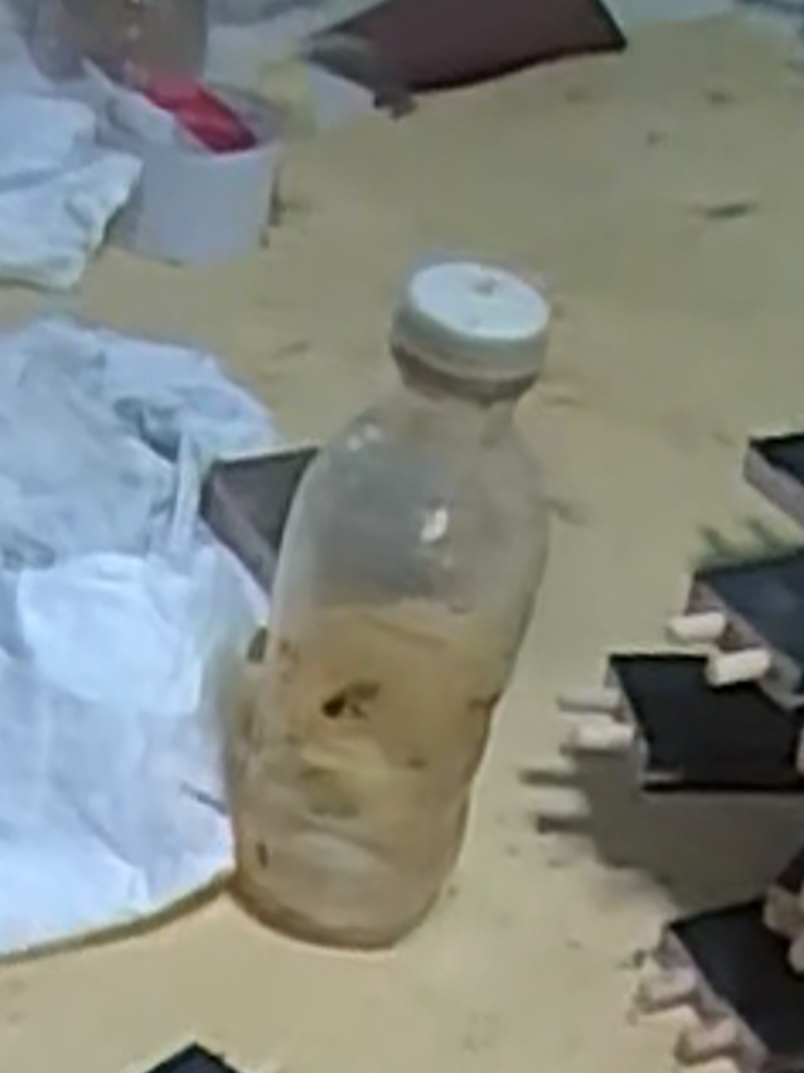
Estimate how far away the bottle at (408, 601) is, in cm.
64.7
